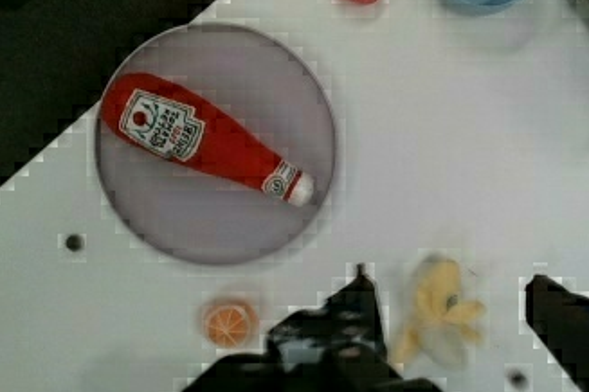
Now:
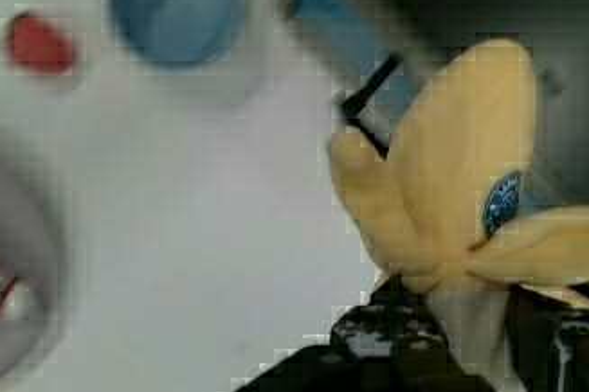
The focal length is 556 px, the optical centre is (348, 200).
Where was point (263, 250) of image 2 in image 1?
out of view
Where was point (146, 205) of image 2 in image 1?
out of view
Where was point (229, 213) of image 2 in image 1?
out of view
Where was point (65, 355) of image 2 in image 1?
out of view
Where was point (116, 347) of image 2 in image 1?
out of view
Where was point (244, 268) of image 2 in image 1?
out of view
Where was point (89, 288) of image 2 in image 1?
out of view
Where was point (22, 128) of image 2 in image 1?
out of view
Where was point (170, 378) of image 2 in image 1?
out of view
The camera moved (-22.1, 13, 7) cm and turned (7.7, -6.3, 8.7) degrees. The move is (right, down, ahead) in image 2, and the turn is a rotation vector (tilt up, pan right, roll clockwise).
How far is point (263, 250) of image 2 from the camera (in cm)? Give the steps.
Same point in image 1: out of view, so can't triangulate
Depth by eye: about 47.6 cm
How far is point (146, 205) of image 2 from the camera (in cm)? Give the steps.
Same point in image 1: out of view, so can't triangulate
Depth by eye: about 48.4 cm
